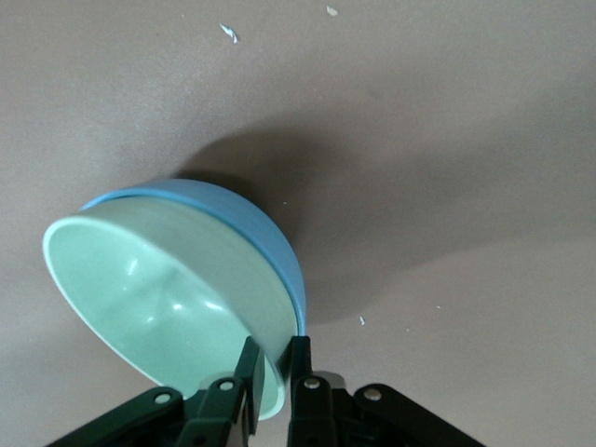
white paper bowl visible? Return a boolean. false
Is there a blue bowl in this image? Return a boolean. true
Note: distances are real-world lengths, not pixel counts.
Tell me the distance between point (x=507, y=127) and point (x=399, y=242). 78 millimetres
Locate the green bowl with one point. (x=158, y=290)
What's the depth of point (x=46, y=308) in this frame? 300 millimetres
